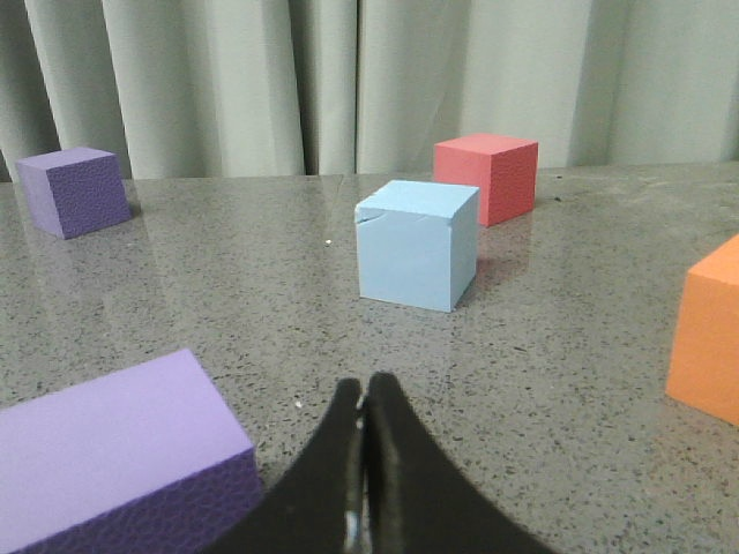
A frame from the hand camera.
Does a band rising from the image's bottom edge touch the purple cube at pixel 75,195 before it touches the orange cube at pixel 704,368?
No.
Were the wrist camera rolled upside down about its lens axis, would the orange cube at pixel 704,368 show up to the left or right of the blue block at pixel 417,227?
Left.
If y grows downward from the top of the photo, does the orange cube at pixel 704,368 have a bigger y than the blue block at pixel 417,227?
Yes.
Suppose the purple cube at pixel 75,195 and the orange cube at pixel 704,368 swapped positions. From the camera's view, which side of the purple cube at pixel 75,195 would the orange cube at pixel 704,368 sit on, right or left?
Left.
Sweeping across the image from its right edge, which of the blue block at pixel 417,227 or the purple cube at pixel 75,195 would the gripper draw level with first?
The blue block.
